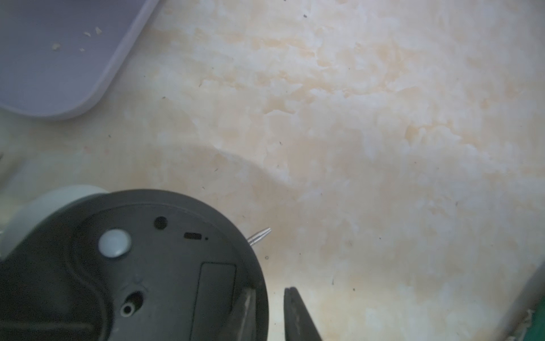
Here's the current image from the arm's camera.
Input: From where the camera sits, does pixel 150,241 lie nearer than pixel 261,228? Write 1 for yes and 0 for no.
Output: 1
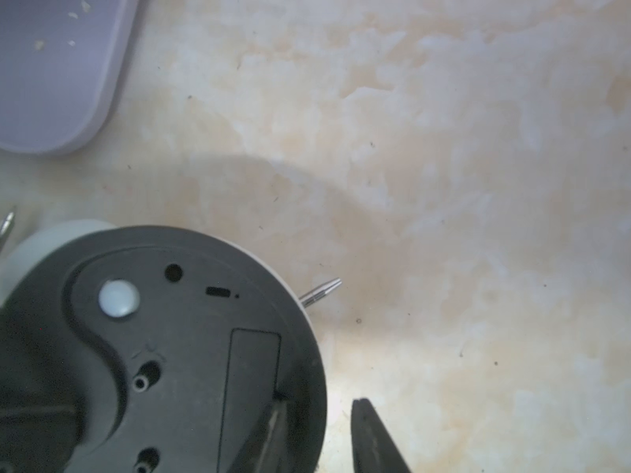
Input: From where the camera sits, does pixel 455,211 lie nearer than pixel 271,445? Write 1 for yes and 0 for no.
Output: 0
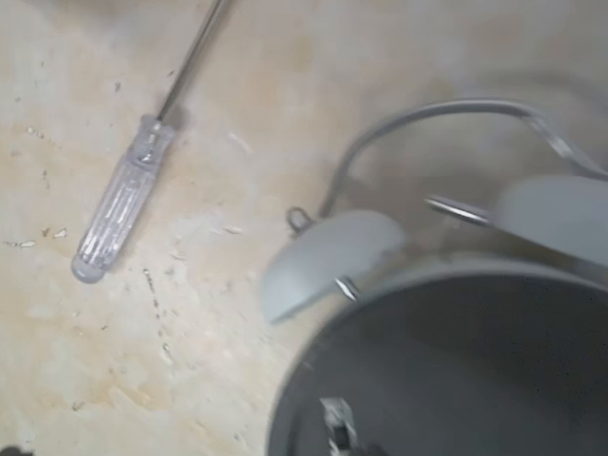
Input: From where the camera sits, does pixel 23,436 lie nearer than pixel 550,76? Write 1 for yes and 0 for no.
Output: 0
